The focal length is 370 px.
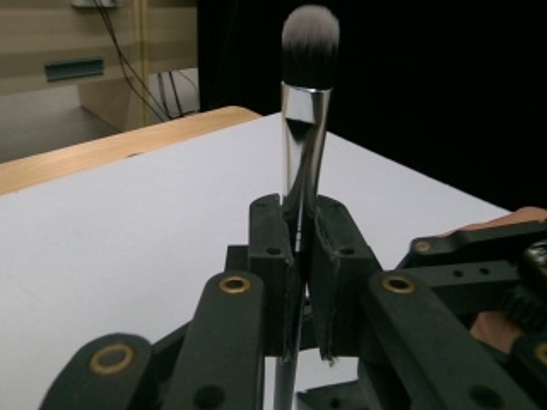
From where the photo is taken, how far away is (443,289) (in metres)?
0.140

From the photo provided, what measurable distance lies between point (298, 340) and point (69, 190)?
323 millimetres

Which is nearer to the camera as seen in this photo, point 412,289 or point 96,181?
point 412,289

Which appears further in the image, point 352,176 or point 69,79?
point 69,79

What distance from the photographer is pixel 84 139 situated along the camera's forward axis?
165.1 centimetres

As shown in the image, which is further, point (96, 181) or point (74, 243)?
point (96, 181)

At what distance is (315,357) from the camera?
24.7cm

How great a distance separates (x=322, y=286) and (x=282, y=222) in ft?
0.061

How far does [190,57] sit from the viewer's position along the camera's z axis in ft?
5.537

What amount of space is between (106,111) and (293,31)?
1.938 metres

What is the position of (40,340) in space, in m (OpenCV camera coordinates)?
(-0.145, 0.085, 0.222)

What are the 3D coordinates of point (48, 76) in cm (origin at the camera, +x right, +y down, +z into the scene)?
(-79.4, -45.6, 126.6)

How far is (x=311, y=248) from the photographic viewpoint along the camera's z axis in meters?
0.095

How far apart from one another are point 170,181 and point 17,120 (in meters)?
1.745

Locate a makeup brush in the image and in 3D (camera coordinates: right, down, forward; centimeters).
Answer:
(308, 52), at (0.7, -3.1, 7.6)

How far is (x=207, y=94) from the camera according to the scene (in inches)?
58.60

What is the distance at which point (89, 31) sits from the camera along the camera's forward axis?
1290mm

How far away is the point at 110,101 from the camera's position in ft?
5.663
